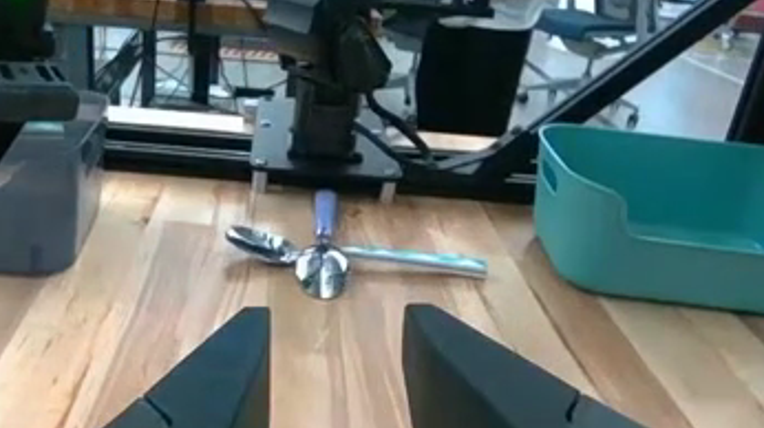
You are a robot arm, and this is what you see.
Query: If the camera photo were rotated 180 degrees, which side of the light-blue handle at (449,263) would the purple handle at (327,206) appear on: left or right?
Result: Right
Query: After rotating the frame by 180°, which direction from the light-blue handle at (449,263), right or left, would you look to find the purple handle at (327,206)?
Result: Right
